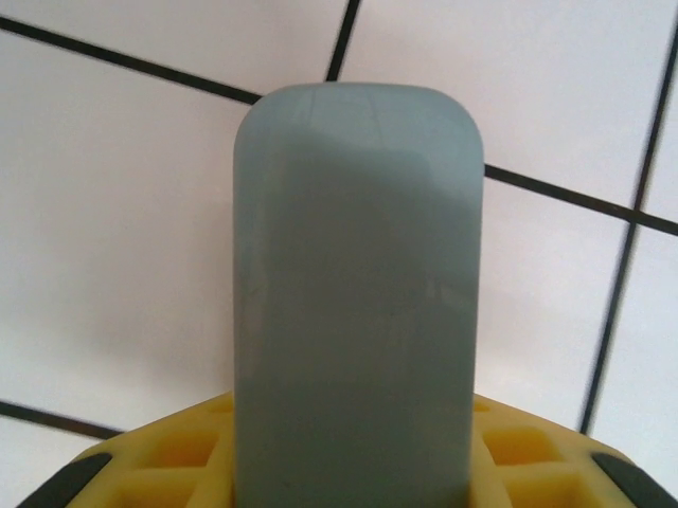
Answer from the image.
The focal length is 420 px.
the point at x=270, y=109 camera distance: 2.1 inches
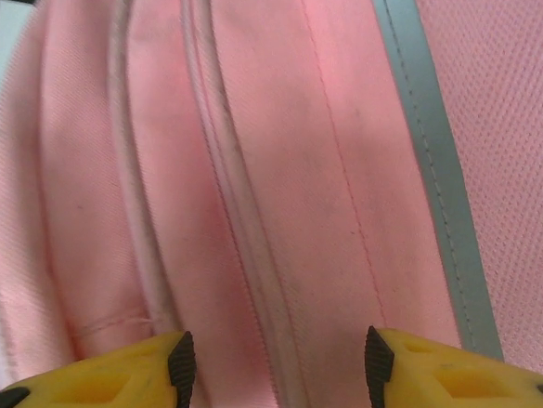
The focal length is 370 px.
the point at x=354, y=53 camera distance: 3.9 inches
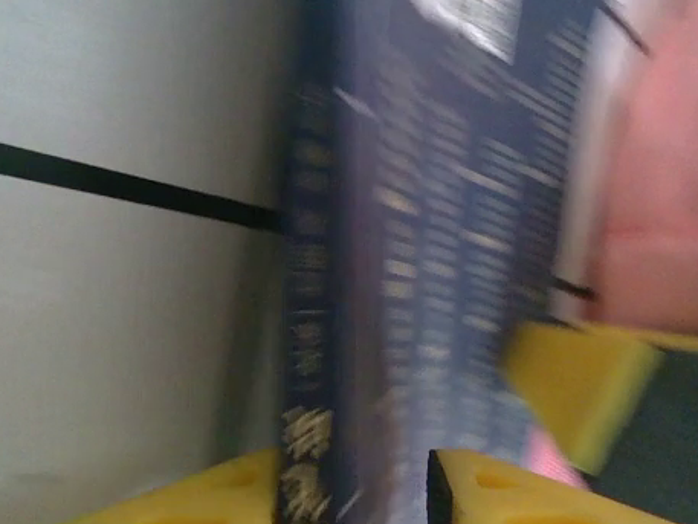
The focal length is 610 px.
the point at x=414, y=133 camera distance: 4.7 inches
